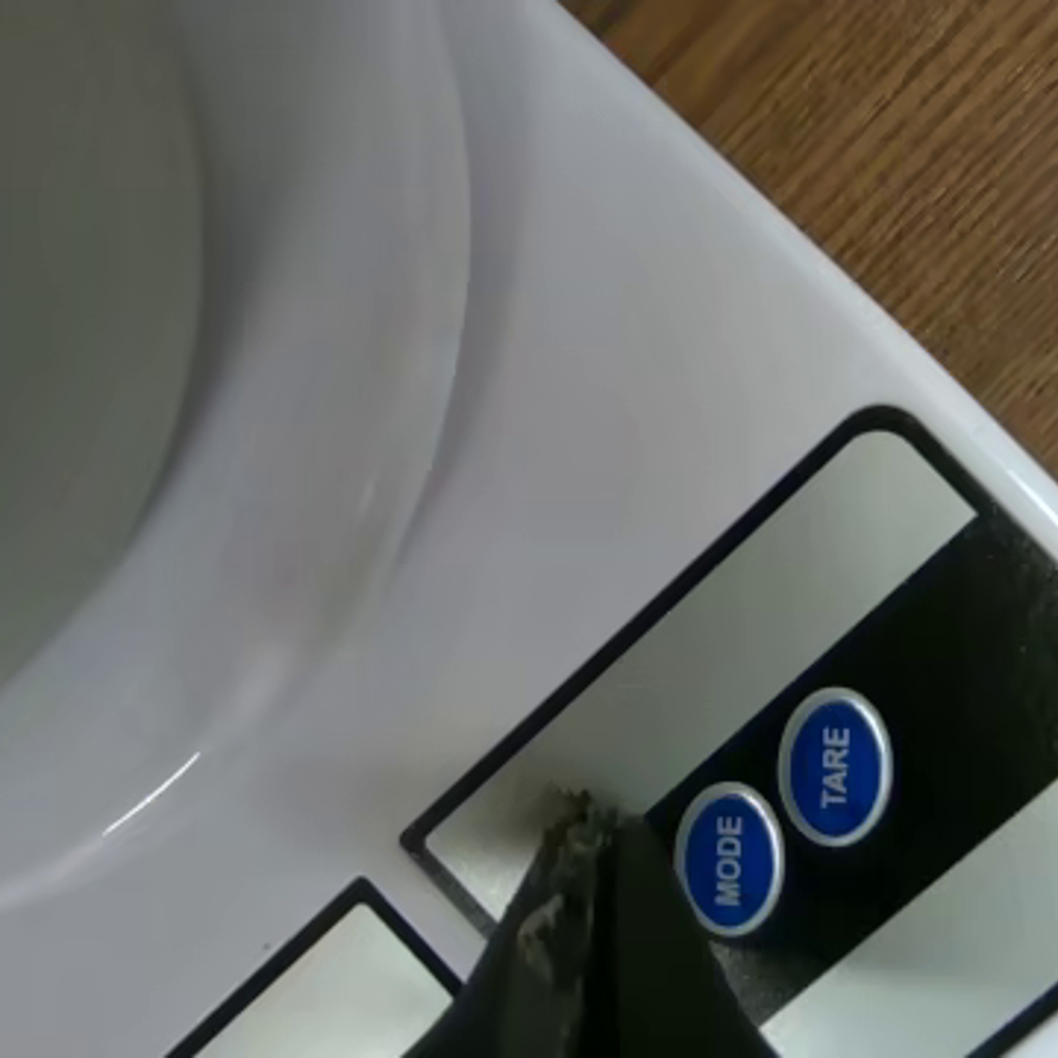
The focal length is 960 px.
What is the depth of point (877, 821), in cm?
9.4
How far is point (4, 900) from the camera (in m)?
0.097
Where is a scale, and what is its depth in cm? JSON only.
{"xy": [742, 527], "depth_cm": 9.6}
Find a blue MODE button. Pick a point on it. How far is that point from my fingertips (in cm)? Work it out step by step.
Where the fingertips would meet: at (611, 868), depth ≈ 9.5 cm
Blue MODE button: at (727, 850), depth ≈ 9.6 cm
Forward = object depth - fingertip depth = 9.6 - 9.5 = 0.1 cm
Right of the fingertips ≈ 1.2 cm
Down from the fingertips ≈ -0.1 cm
Total distance = sqrt(forward^2 + right^2 + down^2) = sqrt(0.1^2 + 1.2^2 + (-0.1)^2) = 1.2 cm
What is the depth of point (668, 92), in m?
0.123
